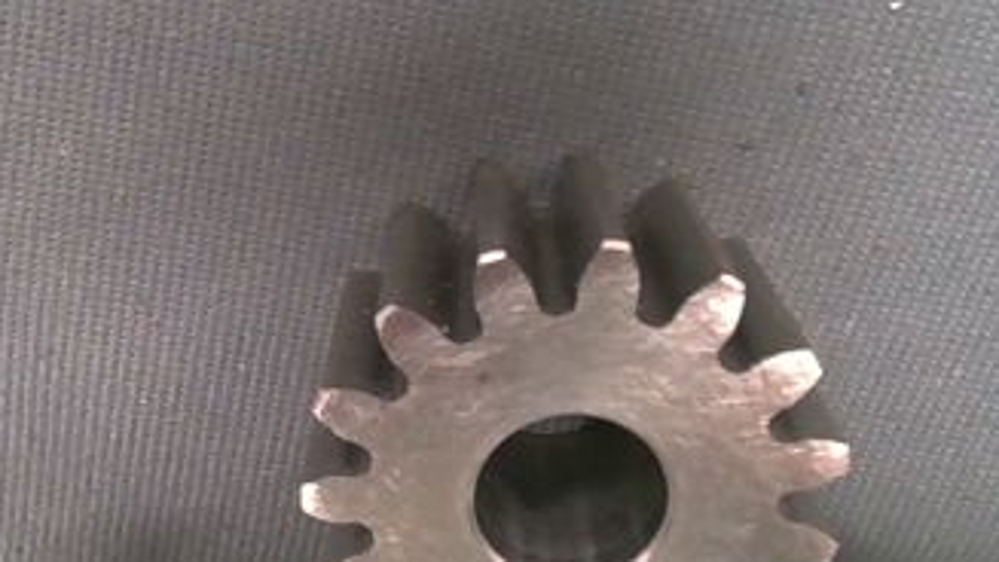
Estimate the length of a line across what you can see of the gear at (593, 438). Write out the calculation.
True size ≈ 4.0 cm
Endpoints: (315, 400), (842, 473)
Apparent size = sqrt((842 - 315)^2 + (473 - 400)^2) = 532 px
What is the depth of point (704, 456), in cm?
8.9
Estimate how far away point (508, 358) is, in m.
0.09
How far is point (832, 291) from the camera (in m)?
0.11
